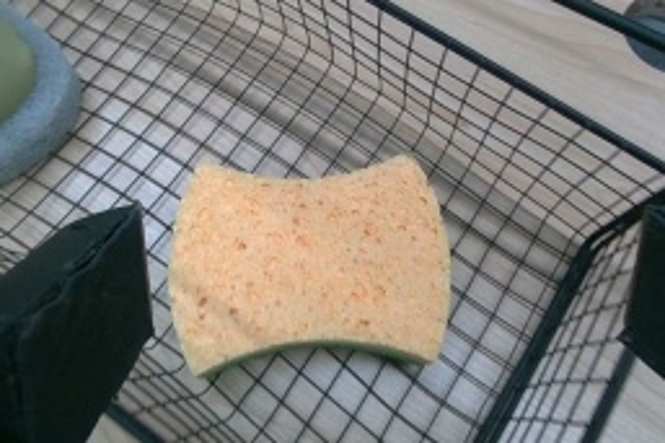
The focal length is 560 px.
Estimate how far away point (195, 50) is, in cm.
26.5
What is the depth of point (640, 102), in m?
0.260
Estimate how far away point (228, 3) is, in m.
0.274
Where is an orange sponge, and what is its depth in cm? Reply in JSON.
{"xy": [311, 260], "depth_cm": 19.9}
